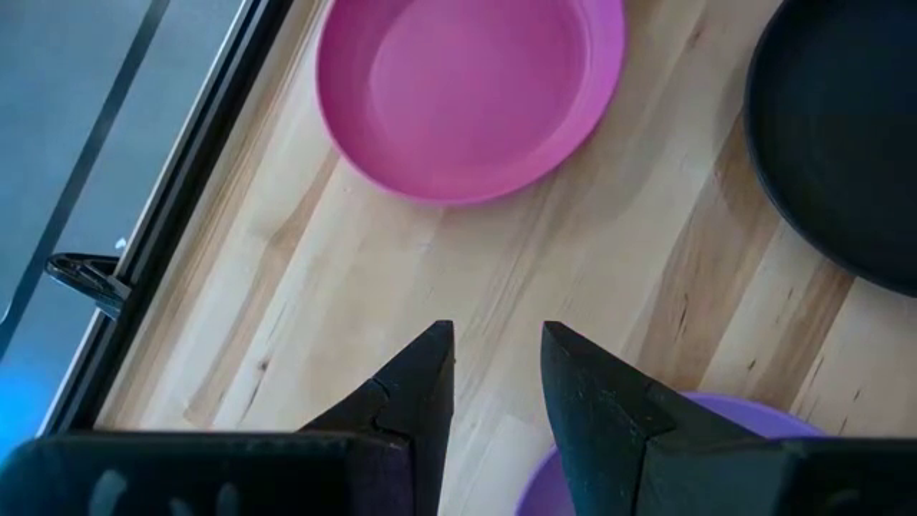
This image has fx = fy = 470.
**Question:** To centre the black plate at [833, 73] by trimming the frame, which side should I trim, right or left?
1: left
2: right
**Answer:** 1: left

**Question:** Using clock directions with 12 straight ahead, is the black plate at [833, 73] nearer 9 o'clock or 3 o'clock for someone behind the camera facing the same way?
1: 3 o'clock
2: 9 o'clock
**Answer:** 1: 3 o'clock

